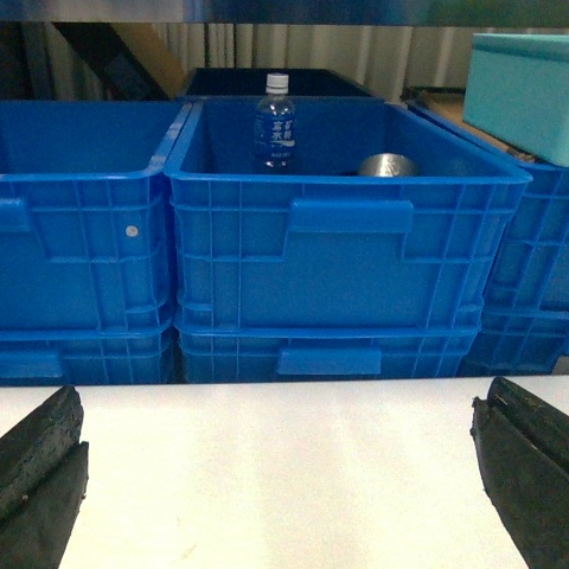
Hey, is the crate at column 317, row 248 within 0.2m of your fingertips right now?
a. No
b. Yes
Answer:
a
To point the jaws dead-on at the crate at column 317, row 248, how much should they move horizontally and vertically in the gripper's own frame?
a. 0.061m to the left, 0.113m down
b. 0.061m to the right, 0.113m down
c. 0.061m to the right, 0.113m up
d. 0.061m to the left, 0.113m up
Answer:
b
